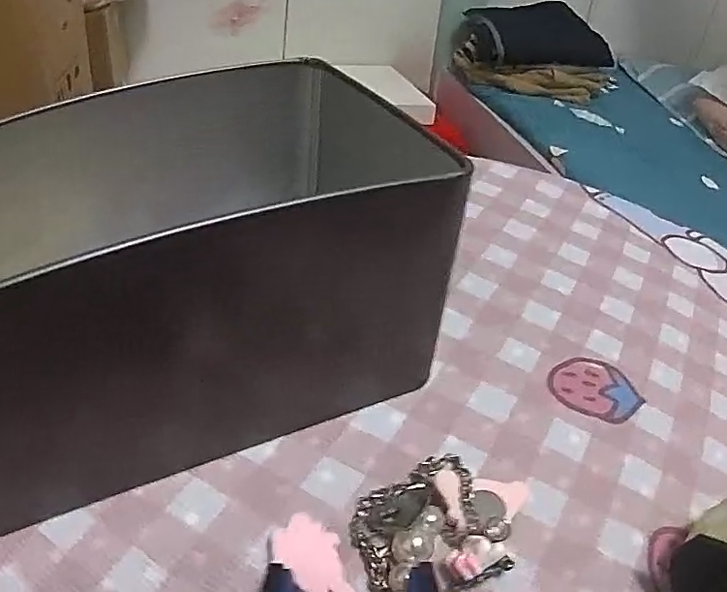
Query: Work out how far the surface at (634, 468) is from the camera's viewpoint. Use cm. Just the number.
Result: 16
Query: Work out how far the surface at (499, 82) is from the camera's viewpoint. Use cm. Just the number.
Result: 128
Query: Work out how far the surface at (231, 479) is from the camera's viewpoint. Use cm. Just the number.
Result: 14
Query: Work out how far the surface at (589, 447) is from the camera's viewpoint. Use cm. Just the number.
Result: 16
